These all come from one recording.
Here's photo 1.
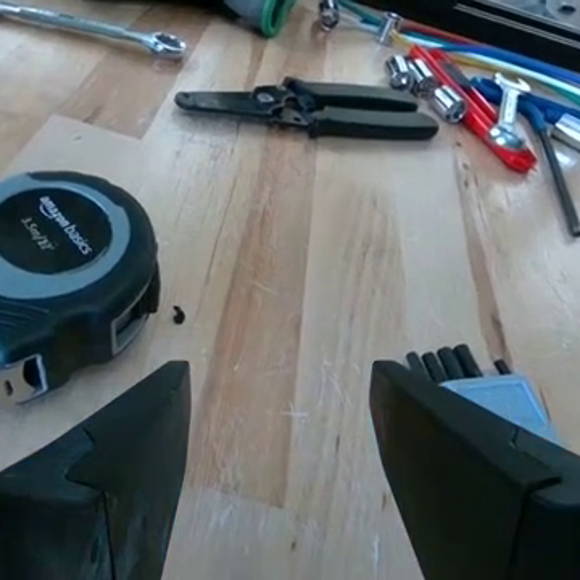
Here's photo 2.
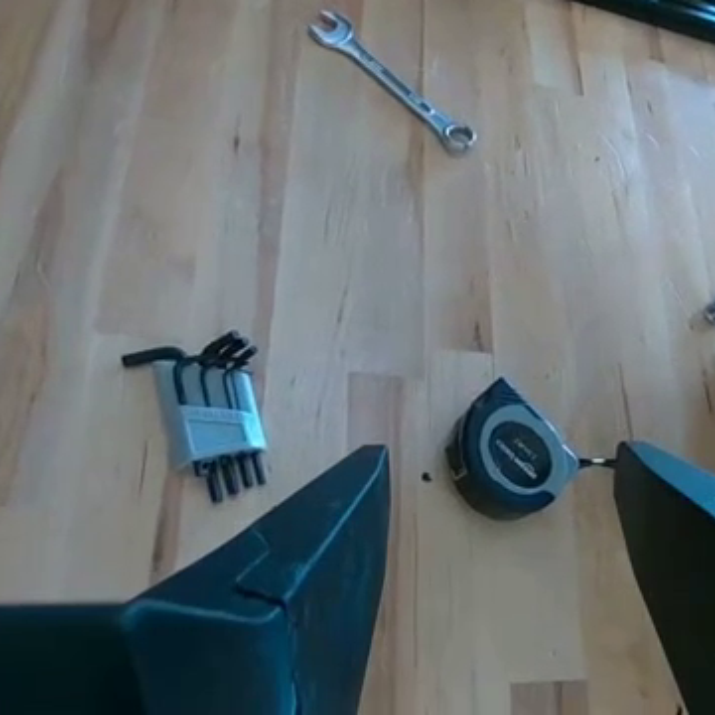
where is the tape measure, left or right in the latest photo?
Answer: Right.
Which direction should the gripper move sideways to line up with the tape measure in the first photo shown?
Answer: Left.
